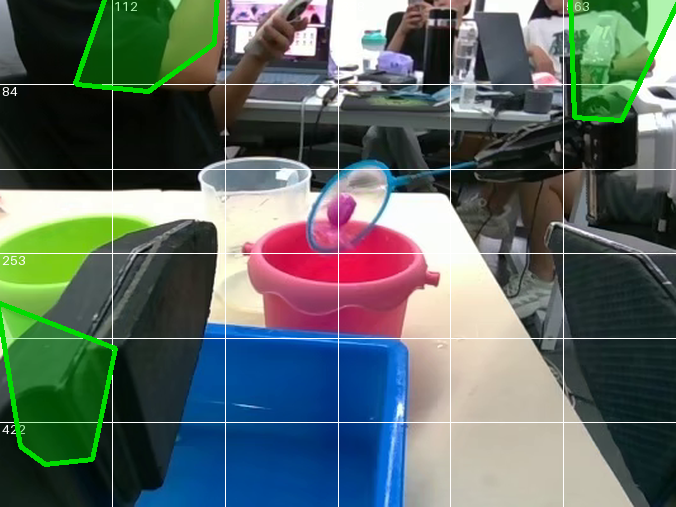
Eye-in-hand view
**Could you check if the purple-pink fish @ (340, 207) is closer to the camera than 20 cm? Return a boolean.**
False

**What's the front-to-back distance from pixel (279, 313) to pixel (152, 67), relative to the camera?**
59.6 cm

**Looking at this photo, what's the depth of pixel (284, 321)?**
30.6 cm

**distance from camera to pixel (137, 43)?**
89.0 cm

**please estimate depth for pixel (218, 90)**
108.1 cm

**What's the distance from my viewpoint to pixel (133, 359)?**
6.1 cm

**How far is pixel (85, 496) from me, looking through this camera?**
6.3 cm

